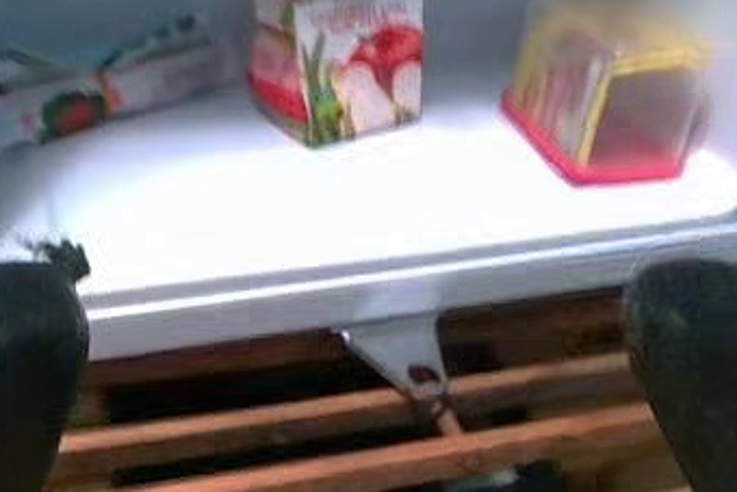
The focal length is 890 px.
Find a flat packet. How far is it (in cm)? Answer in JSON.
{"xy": [100, 79], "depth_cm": 42.8}
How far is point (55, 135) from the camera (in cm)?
41.7
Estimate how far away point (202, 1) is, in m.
0.479
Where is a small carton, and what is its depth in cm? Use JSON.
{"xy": [337, 16], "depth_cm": 41.2}
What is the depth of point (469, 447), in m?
0.334
